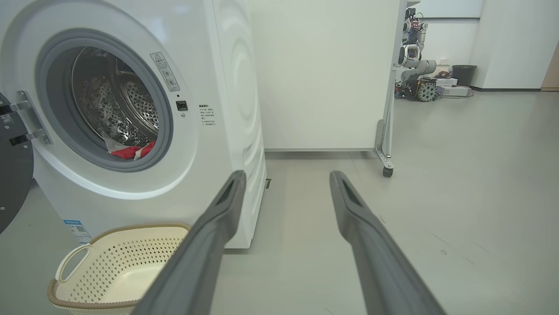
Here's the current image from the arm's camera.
The z-distance from the camera to the spot at pixel (79,62) is 0.509 m.
The z-distance from the camera to the spot at pixel (298,41) is 0.932 m.
From the lens, the spot at pixel (175,156) is about 0.545 m away.
Ranking the spot at pixel (215,236) and the spot at pixel (198,163) by depth, the farther comes out as the spot at pixel (198,163).
In the real scene, the spot at pixel (79,62) and the spot at pixel (298,41) are separated by 0.782 m, point to point.
From the look of it, the spot at pixel (433,57) is 2.778 m from the camera.
distance from the spot at pixel (198,163) to the spot at pixel (433,57) is roughly 3.548 m
The range from the camera to the spot at pixel (246,274) is 0.628 m.
